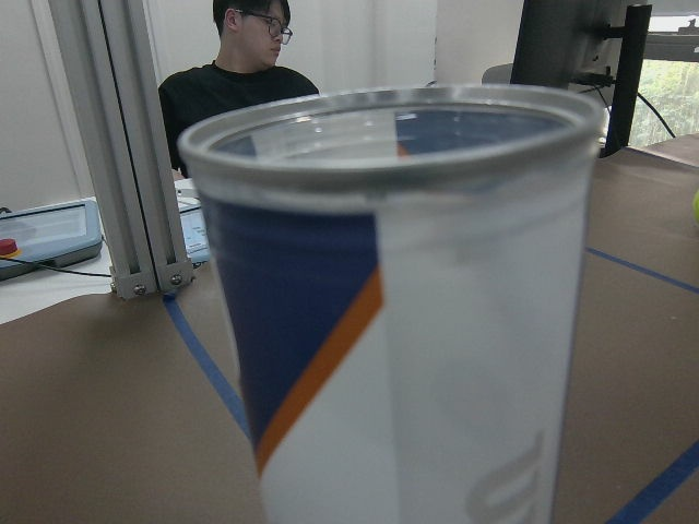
Estimate depth: the surface at (687, 493). Report lengths in cm.
approximately 26.4 cm
Estimate depth: the surface at (597, 212). Report lengths in cm.
approximately 62.8 cm
Estimate depth: the surface at (114, 281). Report lengths in cm.
approximately 45.1 cm
Estimate depth: the surface at (565, 43). Report lengths in cm.
approximately 87.5 cm
